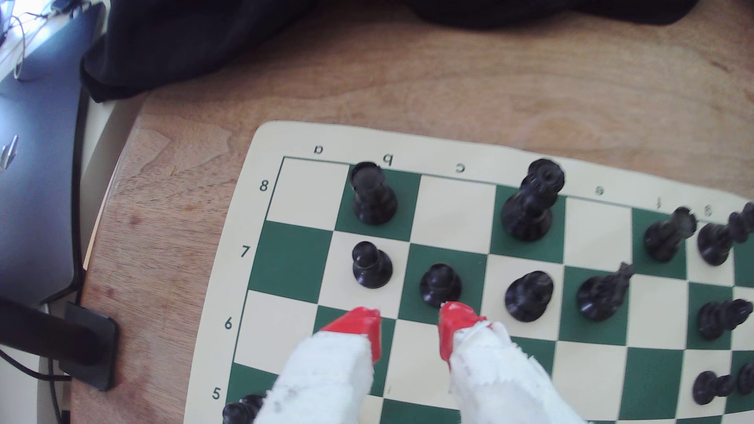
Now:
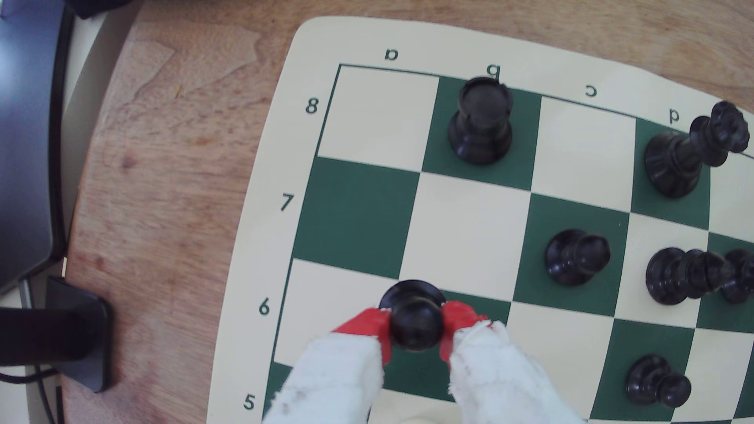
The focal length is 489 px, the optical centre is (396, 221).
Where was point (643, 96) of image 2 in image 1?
[506, 167]
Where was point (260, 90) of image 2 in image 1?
[230, 173]
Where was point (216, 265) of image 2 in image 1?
[196, 295]
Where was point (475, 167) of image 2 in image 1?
[371, 227]
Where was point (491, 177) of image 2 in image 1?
[381, 233]
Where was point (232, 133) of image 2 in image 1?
[210, 203]
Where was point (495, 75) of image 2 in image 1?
[388, 162]
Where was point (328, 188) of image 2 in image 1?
[273, 242]
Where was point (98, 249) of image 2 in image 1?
[110, 282]
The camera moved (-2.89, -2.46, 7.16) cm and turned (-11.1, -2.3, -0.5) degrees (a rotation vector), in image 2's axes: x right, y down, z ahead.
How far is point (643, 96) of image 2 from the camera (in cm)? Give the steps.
Same point in image 1: (506, 167)
Lens distortion: too large to triangulate
Estimated depth ≈ 15.7 cm
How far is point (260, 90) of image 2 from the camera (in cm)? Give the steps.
Same point in image 1: (230, 173)
Lens distortion: too large to triangulate
Estimated depth ≈ 17.6 cm
